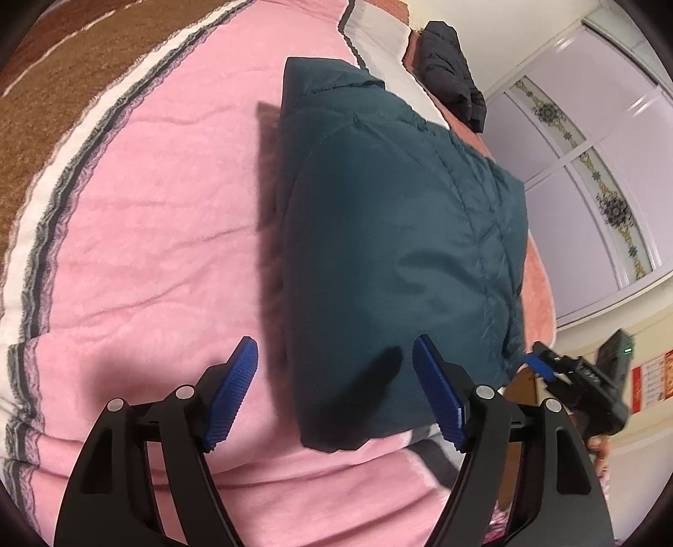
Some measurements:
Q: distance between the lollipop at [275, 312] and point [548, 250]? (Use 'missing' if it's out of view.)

missing

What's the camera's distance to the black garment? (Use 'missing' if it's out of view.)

0.74 m

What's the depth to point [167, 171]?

0.17 m

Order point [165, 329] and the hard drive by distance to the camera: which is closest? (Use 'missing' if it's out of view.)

missing

